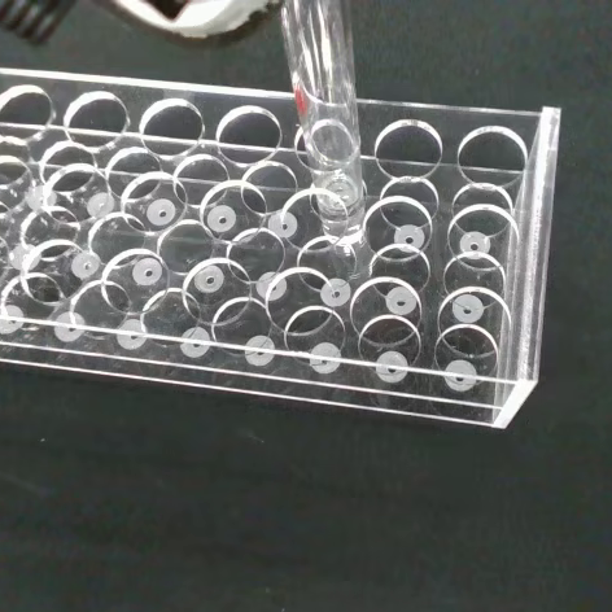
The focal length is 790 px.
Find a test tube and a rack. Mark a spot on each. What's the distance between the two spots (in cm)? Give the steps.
Test tube: pixel (322, 122), depth ≈ 21.6 cm
Rack: pixel (224, 266), depth ≈ 29.7 cm
Difference in the image plane ≈ 5.1 cm
Depth difference = 29.7 − 21.6 = 8.1 cm
Total distance = √(difference in the image plane² + depth difference²) = √(5.1² + 8.1²) = 9.6 cm
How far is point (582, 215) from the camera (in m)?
0.297
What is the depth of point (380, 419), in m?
0.280
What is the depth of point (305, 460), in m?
0.278
